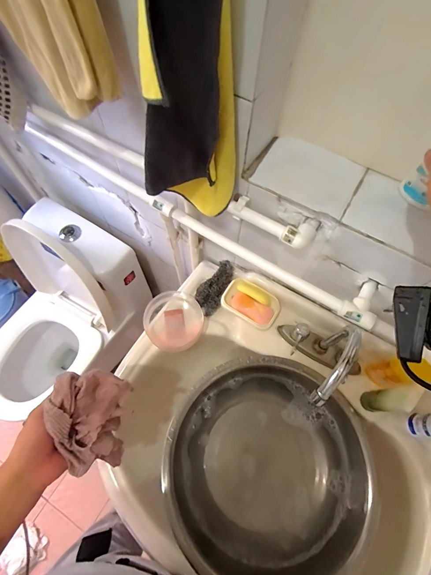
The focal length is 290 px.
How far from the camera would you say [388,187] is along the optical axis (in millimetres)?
451

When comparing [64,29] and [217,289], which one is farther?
[217,289]

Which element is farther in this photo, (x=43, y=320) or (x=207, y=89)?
(x=43, y=320)

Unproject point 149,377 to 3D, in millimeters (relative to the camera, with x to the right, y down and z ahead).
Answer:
(-150, 205, 667)

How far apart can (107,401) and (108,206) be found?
588 millimetres

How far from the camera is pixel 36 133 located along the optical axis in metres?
0.636

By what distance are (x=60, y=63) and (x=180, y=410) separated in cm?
56.0

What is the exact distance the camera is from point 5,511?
33.5 centimetres

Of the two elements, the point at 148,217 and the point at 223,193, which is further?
the point at 148,217

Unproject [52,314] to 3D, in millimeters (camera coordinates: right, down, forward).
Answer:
(-612, 102, 1099)

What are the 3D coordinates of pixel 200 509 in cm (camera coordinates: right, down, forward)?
(-2.8, 41.6, 54.9)

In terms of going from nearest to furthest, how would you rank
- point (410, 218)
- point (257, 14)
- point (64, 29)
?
point (257, 14) < point (64, 29) < point (410, 218)

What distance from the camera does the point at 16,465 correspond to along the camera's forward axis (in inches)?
13.70

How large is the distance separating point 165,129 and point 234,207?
0.169m

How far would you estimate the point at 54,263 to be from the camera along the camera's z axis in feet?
3.416

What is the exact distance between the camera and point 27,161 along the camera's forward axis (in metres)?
0.908

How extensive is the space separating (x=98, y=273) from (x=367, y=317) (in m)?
0.676

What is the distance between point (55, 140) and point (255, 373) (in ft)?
2.265

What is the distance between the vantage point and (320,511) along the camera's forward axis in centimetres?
55.0

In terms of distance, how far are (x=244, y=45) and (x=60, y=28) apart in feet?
0.658

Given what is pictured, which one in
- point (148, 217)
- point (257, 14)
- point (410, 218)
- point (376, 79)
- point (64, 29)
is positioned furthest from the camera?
point (148, 217)

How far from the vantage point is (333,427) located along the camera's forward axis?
61.1 centimetres

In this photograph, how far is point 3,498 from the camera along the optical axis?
336mm
